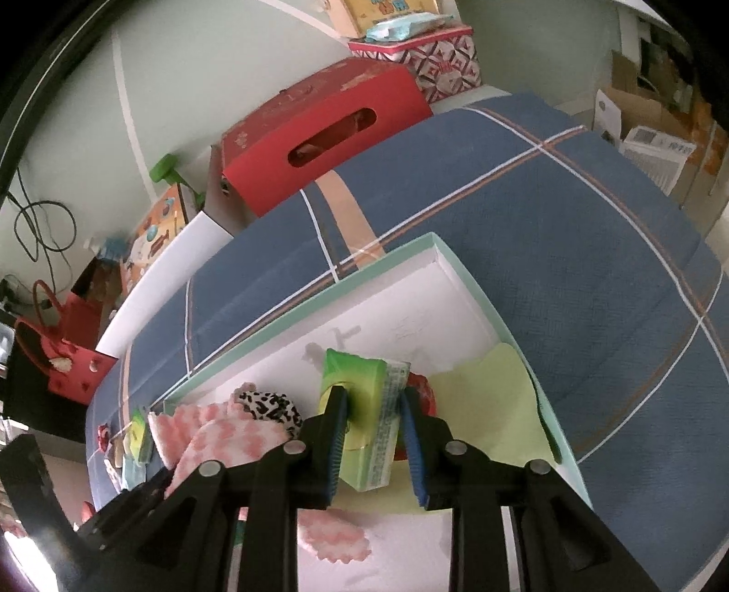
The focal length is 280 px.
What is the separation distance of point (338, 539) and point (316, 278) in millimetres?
203

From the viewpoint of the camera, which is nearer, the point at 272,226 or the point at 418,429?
the point at 418,429

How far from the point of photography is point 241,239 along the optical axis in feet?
1.085

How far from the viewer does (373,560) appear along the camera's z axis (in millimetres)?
124

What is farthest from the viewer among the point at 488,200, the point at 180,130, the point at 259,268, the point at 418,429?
the point at 180,130

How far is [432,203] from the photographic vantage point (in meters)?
0.233

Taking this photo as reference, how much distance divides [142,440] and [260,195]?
15.16 inches

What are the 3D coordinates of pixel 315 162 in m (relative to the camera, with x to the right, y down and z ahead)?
(-0.075, -0.207, 0.396)

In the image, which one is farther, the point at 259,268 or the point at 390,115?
the point at 390,115

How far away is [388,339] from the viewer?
0.626 ft

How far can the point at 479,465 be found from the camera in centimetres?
6.5

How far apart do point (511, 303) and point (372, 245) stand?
12.3 centimetres

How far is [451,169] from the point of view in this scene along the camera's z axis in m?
0.243

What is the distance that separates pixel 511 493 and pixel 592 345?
13.2 centimetres

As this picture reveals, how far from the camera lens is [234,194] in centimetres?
48.0

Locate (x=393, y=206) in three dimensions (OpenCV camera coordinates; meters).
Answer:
(0.027, -0.082, 0.248)

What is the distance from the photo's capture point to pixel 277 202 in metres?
0.411
